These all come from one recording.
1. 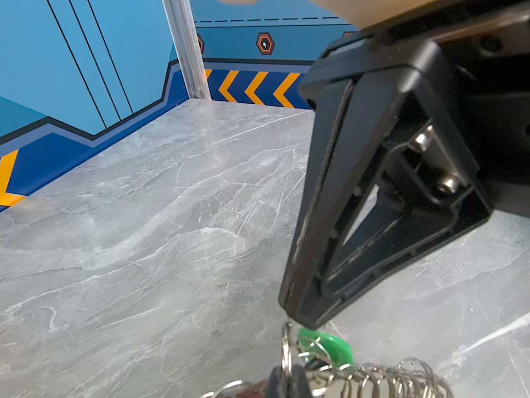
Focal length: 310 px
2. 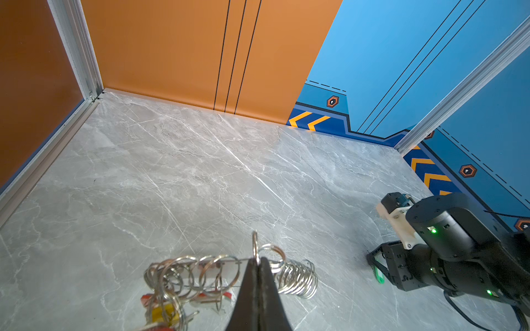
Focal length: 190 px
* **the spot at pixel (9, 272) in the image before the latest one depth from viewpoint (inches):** 15.4
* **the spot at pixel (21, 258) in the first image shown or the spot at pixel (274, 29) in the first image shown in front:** spot at pixel (21, 258) in the first image shown
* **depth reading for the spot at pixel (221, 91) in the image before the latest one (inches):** 33.0
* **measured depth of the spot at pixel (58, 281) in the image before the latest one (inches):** 14.5
